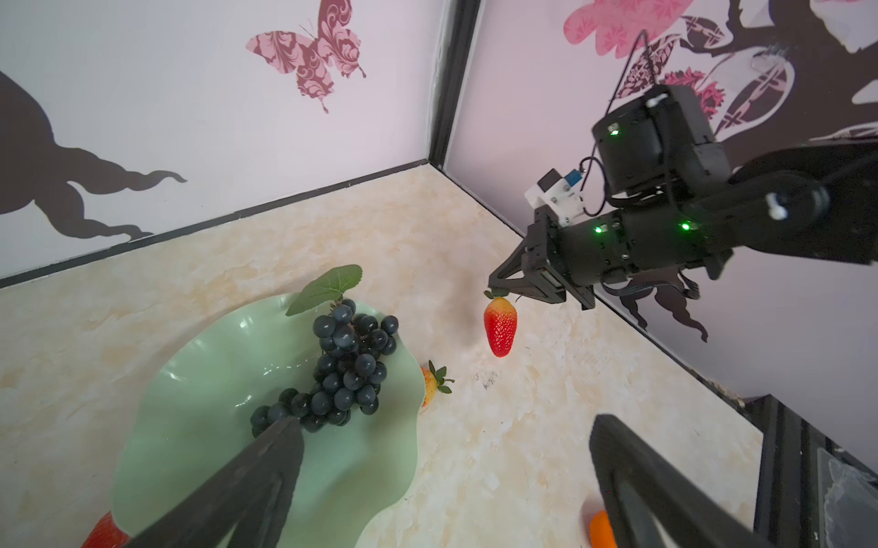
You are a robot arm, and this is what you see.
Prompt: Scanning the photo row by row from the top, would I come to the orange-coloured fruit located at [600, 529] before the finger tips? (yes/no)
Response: No.

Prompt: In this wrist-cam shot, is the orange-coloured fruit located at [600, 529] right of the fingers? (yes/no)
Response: Yes

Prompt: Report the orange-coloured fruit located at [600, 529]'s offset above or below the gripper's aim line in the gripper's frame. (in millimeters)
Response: You'd move 252 millimeters down.

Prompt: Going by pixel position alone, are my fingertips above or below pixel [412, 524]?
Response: In the photo, the fingertips are above pixel [412, 524].

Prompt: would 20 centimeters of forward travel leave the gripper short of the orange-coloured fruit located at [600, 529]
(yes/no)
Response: No

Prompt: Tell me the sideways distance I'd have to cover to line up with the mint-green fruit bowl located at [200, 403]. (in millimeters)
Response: 215 millimeters left, approximately.

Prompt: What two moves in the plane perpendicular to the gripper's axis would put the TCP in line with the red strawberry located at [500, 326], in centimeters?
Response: Move the gripper 6.4 centimeters right and 11.9 centimeters down.

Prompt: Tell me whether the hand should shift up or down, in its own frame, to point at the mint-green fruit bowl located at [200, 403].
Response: It's down in the gripper's frame.

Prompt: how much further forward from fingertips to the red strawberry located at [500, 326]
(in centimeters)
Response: About 20.3 centimeters.

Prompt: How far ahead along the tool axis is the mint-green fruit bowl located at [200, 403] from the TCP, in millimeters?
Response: It's 132 millimeters.

